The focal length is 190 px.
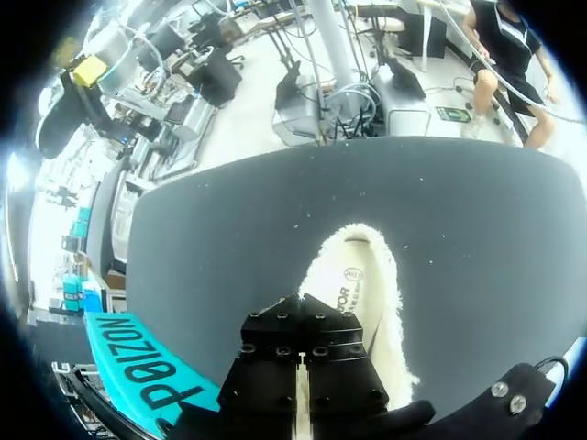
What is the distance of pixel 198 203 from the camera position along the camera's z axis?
0.292 meters

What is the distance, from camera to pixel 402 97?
65.7 cm

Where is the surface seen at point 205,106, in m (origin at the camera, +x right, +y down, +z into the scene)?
(-0.828, -1.057, 1.382)

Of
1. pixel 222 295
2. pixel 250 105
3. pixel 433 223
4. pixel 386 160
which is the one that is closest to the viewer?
pixel 433 223

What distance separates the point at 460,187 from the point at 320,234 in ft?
0.582

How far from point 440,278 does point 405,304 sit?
0.045 metres

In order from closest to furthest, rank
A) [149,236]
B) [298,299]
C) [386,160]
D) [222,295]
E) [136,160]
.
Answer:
1. [298,299]
2. [386,160]
3. [222,295]
4. [149,236]
5. [136,160]

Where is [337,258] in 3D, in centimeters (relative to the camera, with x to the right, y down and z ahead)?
(3.0, 2.6, 14.1)

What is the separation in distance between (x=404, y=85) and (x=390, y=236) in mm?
892

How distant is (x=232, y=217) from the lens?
25.8 cm

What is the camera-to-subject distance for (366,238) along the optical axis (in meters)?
0.139

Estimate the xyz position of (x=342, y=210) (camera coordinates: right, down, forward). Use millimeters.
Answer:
(49, -14, 207)

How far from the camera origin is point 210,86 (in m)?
1.297

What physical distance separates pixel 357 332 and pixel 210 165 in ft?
4.904

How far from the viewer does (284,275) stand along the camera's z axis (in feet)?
0.696

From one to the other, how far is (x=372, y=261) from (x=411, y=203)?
9.5 cm

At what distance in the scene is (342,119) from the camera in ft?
2.783

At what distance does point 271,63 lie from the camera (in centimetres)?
147.4

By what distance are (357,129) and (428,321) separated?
0.919 m

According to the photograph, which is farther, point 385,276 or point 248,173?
point 248,173

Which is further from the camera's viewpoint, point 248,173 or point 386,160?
point 248,173

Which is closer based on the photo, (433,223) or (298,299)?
(298,299)

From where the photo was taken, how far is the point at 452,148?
0.173 m
